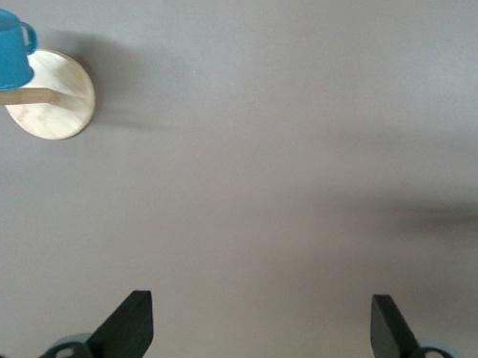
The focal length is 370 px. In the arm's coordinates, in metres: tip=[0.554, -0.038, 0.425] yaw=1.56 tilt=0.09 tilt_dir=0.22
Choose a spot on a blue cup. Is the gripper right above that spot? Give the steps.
Blue cup: at (4, 49)
Spot straight below the gripper: (273, 166)
Offset right in the image ≈ -0.284 m
Offset up in the image ≈ 0.159 m
Image right, in the arm's axes = (cos(yaw), sin(yaw)) = (cos(1.56), sin(1.56)) = (0.011, 1.000)
Image up, in the arm's axes = (-sin(yaw), cos(yaw)) = (-1.000, 0.011)
Move = offset right × image right + offset up × image up = -0.284 × (0.011, 1.000) + 0.159 × (-1.000, 0.011) = (-0.162, -0.282) m
Target = tip + move = (0.554, -0.038) + (-0.162, -0.282) = (0.392, -0.320) m
Length of the move = √((-0.162)² + (-0.282)²) = 0.325 m
Lined up (within 0.02 m)? 0.325 ≥ 0.02, so no
